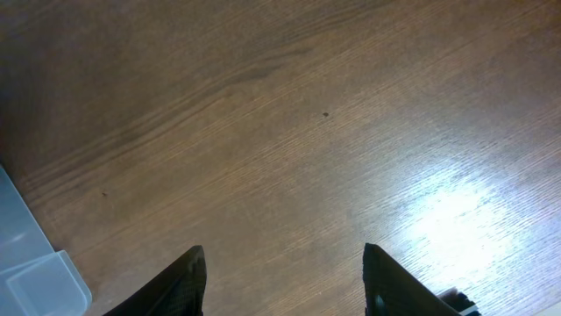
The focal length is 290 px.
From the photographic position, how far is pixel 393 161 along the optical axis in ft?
1.01

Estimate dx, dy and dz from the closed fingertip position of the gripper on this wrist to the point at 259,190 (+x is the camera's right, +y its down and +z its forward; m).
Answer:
(-0.020, 0.001, 0.217)

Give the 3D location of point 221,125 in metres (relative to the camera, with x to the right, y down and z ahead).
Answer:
(-0.061, -0.035, 0.309)

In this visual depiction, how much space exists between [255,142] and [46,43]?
253 millimetres

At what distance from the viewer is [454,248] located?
12.27 inches

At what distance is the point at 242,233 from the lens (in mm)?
313

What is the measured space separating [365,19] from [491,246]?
283mm

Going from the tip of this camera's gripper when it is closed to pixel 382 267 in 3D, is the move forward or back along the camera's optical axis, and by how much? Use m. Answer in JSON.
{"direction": "back", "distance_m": 0.019}

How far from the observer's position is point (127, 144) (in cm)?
31.1

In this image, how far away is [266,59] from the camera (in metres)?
0.31

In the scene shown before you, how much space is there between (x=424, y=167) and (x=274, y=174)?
0.536 feet

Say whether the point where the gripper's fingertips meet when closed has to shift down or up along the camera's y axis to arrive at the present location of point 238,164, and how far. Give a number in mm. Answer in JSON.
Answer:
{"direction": "up", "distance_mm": 27}

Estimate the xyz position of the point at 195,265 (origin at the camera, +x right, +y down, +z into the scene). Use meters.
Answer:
(-0.025, 0.032, 0.084)

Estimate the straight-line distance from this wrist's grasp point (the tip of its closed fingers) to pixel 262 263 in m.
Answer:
0.24

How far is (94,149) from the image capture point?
311mm

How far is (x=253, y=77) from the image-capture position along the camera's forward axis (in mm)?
307

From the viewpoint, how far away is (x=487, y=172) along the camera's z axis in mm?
308

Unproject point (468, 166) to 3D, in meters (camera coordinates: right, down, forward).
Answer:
(0.208, 0.010, 0.308)

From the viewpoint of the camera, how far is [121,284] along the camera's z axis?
31.7cm

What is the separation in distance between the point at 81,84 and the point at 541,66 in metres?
0.50

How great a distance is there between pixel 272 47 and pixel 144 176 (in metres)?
0.20

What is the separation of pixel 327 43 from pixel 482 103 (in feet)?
0.59
